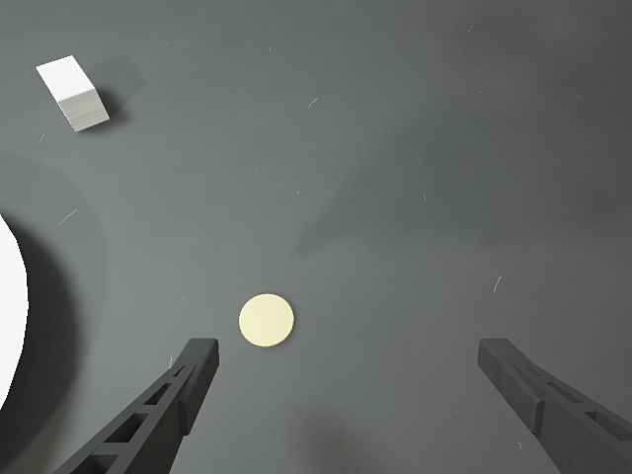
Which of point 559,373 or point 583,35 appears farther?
point 583,35

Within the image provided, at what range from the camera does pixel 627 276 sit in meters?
0.220

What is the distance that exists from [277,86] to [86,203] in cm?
14.4

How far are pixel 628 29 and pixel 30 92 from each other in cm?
47.4

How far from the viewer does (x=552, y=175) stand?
0.255 metres

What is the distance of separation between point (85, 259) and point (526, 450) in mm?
224

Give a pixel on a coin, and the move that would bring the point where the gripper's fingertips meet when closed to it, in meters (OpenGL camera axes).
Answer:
[266,320], offset (-0.035, -0.001, -0.057)

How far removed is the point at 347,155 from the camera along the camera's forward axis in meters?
0.250

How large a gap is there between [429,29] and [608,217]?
0.651ft

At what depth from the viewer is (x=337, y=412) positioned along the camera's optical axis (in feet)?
0.572

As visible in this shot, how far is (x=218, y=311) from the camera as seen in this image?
19.3 cm

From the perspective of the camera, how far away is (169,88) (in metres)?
0.269

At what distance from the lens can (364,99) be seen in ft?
0.912

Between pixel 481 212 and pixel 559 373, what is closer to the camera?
pixel 559 373

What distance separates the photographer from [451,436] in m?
0.173

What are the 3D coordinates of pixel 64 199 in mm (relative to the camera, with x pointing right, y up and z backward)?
(-137, 20, -219)

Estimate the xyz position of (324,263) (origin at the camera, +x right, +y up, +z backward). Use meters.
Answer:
(0.004, -0.014, -0.211)

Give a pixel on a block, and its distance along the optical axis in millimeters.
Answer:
(73, 93), 226 millimeters

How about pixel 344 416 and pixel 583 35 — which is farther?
pixel 583 35
